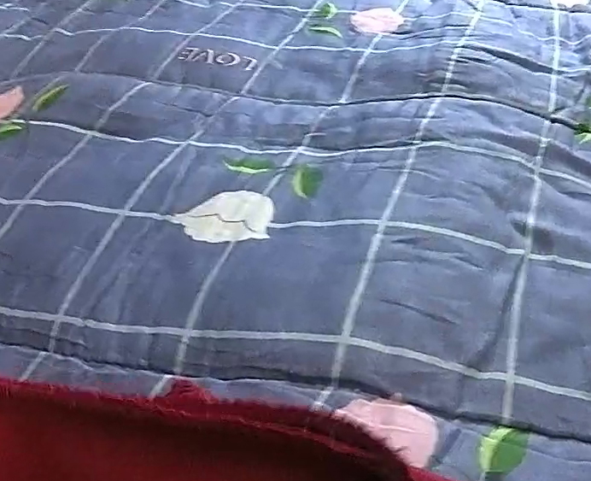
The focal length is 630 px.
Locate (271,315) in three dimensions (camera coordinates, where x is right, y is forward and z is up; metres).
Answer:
(-0.010, 0.260, -0.031)

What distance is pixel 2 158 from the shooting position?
1.217 feet

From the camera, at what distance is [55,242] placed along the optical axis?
1.029ft

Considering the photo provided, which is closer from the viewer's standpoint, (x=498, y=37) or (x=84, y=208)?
(x=84, y=208)

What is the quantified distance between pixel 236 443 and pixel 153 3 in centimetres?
47.0

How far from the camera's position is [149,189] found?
0.338 meters

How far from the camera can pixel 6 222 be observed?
33.0cm

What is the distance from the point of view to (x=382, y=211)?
0.990ft

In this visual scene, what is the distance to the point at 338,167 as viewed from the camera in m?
0.336

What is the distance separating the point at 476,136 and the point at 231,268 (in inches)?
6.29

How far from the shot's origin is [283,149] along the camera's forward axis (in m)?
0.358

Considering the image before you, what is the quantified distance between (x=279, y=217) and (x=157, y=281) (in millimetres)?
67

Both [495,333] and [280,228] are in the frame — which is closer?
[495,333]

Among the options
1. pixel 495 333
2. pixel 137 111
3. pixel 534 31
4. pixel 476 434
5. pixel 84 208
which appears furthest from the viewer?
pixel 534 31

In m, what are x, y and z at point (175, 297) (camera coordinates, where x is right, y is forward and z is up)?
(-0.054, 0.279, -0.024)

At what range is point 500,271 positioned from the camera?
26.9 centimetres

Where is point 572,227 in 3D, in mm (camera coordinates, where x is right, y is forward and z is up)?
(135, 289, 9)

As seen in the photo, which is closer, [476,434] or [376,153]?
[476,434]

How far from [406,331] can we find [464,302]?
3.0 cm

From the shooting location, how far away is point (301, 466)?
0.159 metres

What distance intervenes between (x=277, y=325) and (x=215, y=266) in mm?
50

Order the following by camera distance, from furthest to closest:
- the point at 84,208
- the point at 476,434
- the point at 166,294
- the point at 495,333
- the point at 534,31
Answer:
the point at 534,31 > the point at 84,208 > the point at 166,294 > the point at 495,333 > the point at 476,434

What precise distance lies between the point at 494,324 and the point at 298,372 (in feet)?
0.273
